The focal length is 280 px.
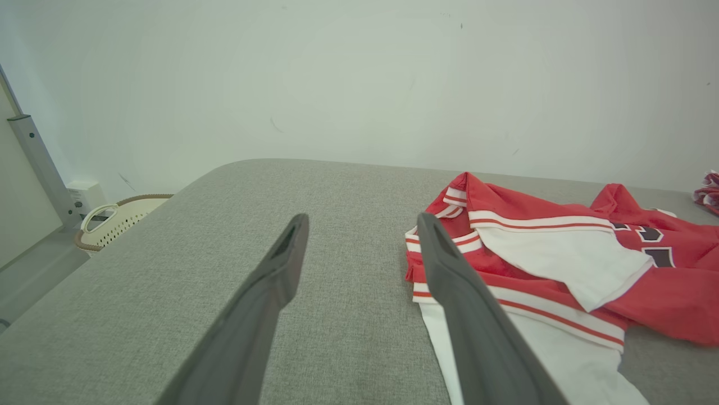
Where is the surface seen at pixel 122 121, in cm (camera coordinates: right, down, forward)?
(-57.8, -18.4, 65.4)

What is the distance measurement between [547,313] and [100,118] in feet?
3.103

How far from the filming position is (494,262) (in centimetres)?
23.0

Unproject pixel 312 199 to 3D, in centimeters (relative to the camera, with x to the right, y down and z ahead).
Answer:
(-5.7, 0.6, 34.7)

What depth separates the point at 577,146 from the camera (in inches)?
23.34

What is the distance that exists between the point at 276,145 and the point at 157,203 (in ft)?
1.229

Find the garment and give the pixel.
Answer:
(663, 292)

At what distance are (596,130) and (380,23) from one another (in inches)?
20.37

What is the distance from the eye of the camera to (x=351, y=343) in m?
0.190

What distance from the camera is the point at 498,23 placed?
51.0 centimetres

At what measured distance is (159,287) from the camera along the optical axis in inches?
9.07

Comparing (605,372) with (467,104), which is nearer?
(605,372)

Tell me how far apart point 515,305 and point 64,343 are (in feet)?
1.099

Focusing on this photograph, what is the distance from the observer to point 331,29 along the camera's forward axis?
1.767 feet

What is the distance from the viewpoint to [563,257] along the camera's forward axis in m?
0.231

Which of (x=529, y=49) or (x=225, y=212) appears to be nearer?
(x=225, y=212)

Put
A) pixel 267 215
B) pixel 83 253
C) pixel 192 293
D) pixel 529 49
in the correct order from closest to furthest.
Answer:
pixel 192 293 < pixel 267 215 < pixel 529 49 < pixel 83 253

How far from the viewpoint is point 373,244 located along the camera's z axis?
0.270m
